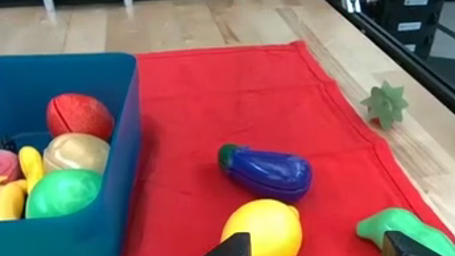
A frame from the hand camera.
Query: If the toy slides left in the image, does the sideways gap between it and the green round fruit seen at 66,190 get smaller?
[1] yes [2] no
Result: [1]
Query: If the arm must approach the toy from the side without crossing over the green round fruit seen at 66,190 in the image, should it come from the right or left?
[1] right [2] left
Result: [1]
